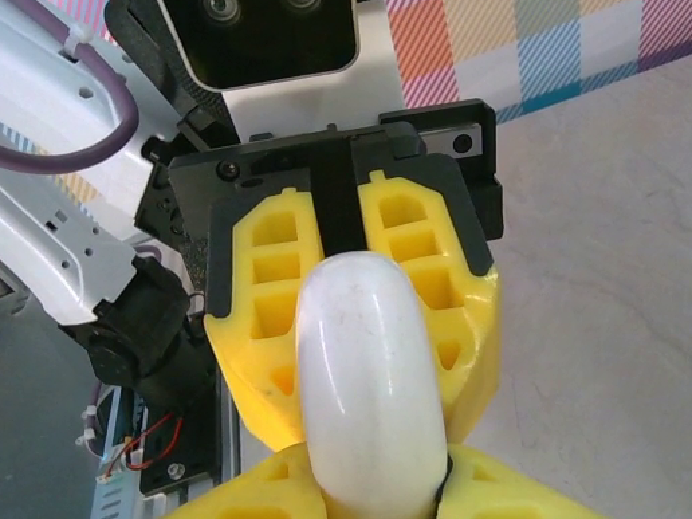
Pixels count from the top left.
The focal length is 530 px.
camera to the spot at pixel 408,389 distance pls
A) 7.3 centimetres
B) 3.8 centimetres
A)

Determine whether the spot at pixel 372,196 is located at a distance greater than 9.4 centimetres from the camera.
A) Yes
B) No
A)

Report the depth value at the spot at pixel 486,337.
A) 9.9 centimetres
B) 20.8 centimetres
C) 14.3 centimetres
A)

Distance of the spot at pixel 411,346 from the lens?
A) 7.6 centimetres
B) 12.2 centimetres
A)

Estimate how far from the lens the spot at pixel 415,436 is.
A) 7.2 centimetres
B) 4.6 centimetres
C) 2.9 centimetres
A)

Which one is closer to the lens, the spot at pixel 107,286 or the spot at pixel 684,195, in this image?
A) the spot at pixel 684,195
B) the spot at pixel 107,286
B)

